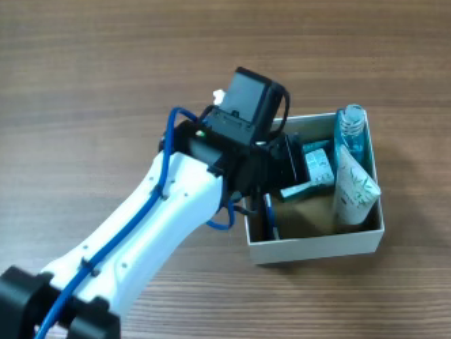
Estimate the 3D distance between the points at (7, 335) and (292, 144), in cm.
42.8
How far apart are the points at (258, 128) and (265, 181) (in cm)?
9.7
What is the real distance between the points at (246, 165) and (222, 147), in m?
0.032
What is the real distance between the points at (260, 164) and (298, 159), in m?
0.079
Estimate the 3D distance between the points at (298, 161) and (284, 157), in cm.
2.4
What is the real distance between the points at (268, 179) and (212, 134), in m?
0.158
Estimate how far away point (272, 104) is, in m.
0.654
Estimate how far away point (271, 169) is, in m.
0.735
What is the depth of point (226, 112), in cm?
63.2
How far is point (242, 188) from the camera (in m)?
0.620
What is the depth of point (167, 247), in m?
0.528
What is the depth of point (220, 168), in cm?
56.0
